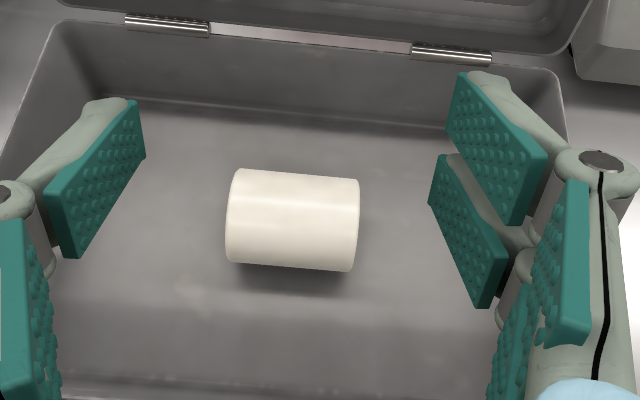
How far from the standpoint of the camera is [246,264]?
0.759 feet

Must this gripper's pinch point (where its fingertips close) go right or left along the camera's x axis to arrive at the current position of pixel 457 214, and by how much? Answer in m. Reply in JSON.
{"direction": "right", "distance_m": 0.045}

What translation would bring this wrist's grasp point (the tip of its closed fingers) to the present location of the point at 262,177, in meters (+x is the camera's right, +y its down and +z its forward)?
(-0.018, 0.003, 0.077)

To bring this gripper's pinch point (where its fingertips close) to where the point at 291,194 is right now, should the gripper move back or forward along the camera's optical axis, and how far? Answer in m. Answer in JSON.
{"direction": "forward", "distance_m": 0.071}

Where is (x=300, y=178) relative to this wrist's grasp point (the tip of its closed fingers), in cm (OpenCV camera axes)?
(-0.2, 0.3, 8.0)

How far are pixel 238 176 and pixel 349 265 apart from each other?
0.207ft

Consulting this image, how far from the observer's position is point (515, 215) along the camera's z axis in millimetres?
98

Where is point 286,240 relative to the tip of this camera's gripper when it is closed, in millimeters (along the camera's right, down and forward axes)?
(-7, 30, 69)

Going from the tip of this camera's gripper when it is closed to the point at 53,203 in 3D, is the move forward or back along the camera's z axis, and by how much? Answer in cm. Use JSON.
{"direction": "back", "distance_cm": 3.6}

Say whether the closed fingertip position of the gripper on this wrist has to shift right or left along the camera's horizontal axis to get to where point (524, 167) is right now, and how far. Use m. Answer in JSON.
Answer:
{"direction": "right", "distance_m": 0.048}

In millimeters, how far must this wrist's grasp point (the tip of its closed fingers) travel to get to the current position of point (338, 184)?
80

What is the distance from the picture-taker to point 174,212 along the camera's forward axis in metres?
0.240

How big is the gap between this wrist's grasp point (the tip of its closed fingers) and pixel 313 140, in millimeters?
136

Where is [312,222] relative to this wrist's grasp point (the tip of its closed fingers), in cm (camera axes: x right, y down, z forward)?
(0.4, 2.3, 6.8)

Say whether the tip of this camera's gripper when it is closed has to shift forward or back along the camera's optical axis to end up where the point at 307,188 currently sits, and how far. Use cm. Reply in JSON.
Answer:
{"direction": "forward", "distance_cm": 7.4}

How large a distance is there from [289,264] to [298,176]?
0.131 feet

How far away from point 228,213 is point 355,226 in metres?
0.054

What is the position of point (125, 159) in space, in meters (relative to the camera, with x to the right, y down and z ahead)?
(-0.052, -0.011, 0.125)

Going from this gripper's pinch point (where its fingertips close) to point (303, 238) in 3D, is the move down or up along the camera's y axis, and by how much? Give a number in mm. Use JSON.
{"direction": "down", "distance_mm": 29}

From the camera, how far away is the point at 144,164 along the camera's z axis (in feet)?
0.822
